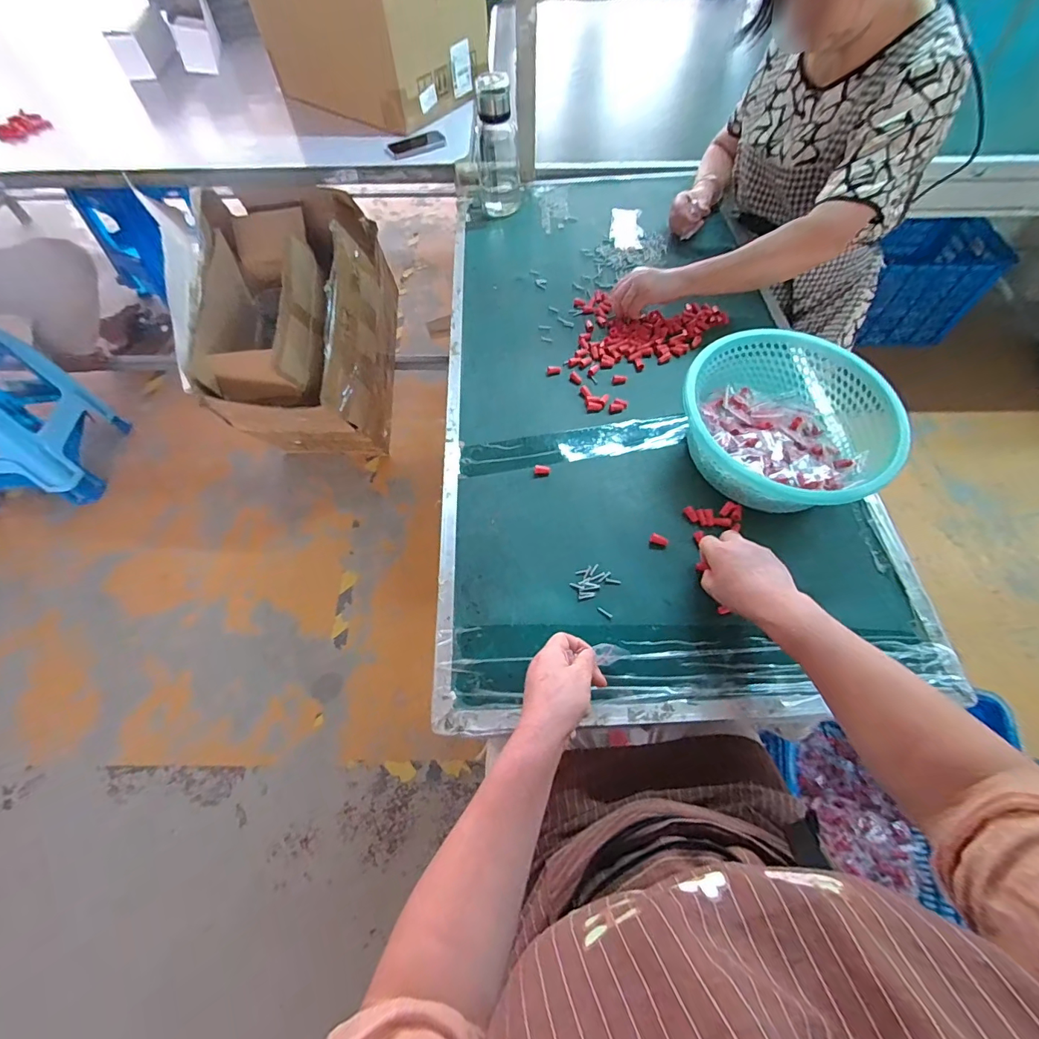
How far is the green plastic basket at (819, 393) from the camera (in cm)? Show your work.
Edges: (685, 431), (912, 433)
Physical span ~ 31.4 cm
Span in the image = sqrt((912 - 685)**2 + (433 - 431)**2) = 227 px
Focal length ~ 470 px
Distance from the camera = focal length * physical span / span in the image = 470 * 31.4 / 227 = 65.0 cm
